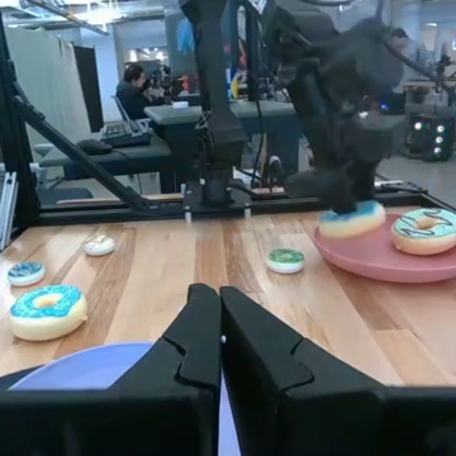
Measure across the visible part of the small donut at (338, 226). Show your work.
Physical span ≈ 8.5 cm
Opposite edges: (319, 230), (383, 211)
Span in pixels = √((383 − 319)² + (230 − 211)²) = 67 px
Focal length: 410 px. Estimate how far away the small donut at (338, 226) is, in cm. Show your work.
Distance = focal length × physical span / span in pixels = 410 × 8.5 / 67 = 52.0 cm
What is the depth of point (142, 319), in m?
0.443
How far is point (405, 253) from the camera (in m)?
0.537
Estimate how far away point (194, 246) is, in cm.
62.6
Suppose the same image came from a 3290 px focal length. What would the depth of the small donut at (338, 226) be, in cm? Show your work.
Distance = focal length × physical span / span in pixels = 3290 × 8.5 / 67 = 417.4 cm
